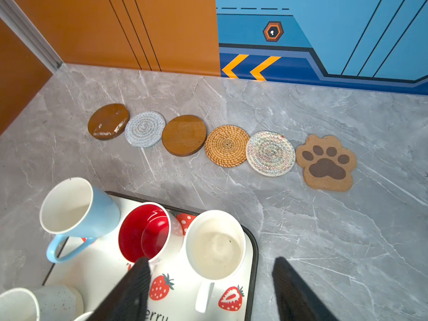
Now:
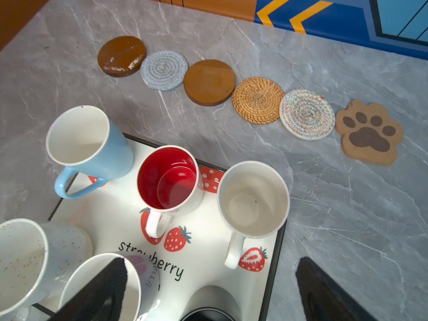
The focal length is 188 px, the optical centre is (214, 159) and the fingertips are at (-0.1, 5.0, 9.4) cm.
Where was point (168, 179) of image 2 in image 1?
[149, 230]
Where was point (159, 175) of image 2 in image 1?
[140, 228]
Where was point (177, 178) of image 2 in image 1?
[158, 228]
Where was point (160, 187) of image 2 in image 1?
[143, 238]
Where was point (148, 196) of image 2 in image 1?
[132, 249]
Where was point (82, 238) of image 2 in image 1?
[73, 298]
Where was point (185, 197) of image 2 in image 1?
[161, 248]
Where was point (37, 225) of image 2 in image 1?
[30, 292]
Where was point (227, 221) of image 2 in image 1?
[193, 269]
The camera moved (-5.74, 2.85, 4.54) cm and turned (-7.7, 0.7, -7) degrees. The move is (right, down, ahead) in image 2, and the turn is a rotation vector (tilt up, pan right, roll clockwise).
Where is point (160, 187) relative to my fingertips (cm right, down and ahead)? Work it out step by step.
Match in image 1: (143, 238)
Lens distortion: small
Without the rotation = (143, 238) rotated by (7.7, -0.7, 7) degrees = (136, 201)
Shift in x = 136 - 160 = -24 px
Pixels from centre = 136 - 214 = -78 px
Depth = (focal length * move right - pixels from centre * move ahead) / shift = (188 * (-5.74) - (-78) * 4.54) / (-24) = (-1079.12 - (-354.12)) / (-24) = -725 / (-24) = 30.2 cm
Right of the camera: about -8.6 cm
Down from the camera: about 4.3 cm
Offset = (right, down, depth) - fingertips = (-8.6, 4.3, 30.2) - (-0.1, 5.0, 9.4) = (-8.5, -0.7, 20.8) cm
Between the fingers? no
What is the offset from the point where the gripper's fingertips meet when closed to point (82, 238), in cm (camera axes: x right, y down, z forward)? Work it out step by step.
Match in image 1: (73, 298)
Lens distortion: small
Without the rotation = (73, 298) rotated by (7.7, -0.7, 7) degrees = (67, 247)
Shift in x = 67 - 82 = -15 px
Pixels from centre = 67 - 214 = -147 px
Depth = (focal length * move right - pixels from centre * move ahead) / shift = (188 * (-5.74) - (-147) * 4.54) / (-15) = (-1079.12 - (-667.38)) / (-15) = -411.74 / (-15) = 27.4 cm
Right of the camera: about -19.1 cm
Down from the camera: about 10.8 cm
Offset = (right, down, depth) - fingertips = (-19.1, 10.8, 27.4) - (-0.1, 5.0, 9.4) = (-19.0, 5.8, 18.0) cm
Between the fingers? no
